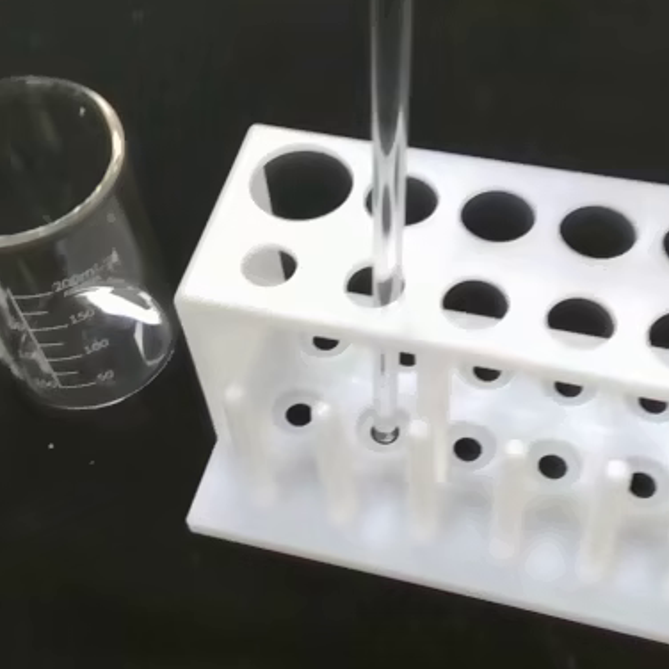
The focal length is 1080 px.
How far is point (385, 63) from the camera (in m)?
0.225
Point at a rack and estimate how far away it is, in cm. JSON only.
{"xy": [568, 431], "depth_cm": 36.4}
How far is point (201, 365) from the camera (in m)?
0.325
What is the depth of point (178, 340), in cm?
39.9
